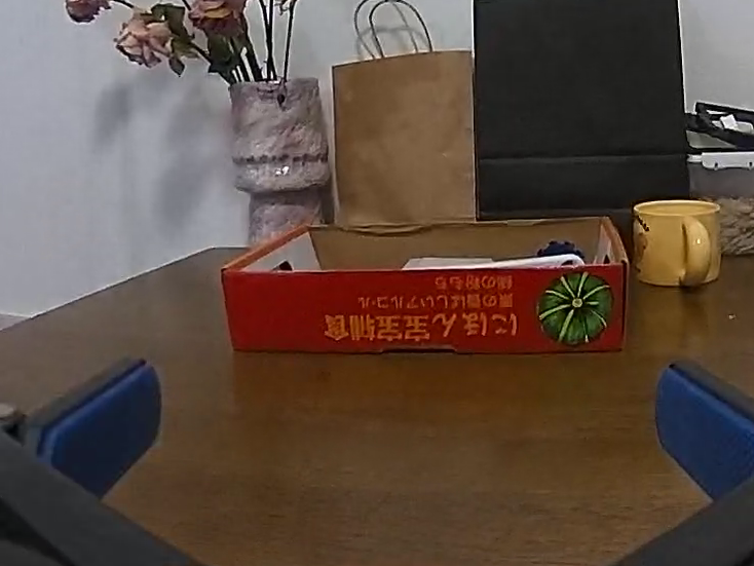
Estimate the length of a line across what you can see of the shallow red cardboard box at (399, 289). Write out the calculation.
True size ~ 32.8 cm
Endpoints: (223, 293), (628, 285)
Size in pixels = sqrt((628 - 223)**2 + (293 - 285)**2) = 405 px
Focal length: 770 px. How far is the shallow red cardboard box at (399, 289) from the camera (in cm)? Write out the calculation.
Distance from the camera = focal length * true size / size in pixels = 770 * 32.8 / 405 = 62.4 cm
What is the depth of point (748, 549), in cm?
6.1
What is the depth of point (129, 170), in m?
1.221
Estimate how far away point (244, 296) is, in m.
0.622
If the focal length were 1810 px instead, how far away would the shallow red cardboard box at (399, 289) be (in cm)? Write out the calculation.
Distance from the camera = focal length * true size / size in pixels = 1810 * 32.8 / 405 = 146.6 cm
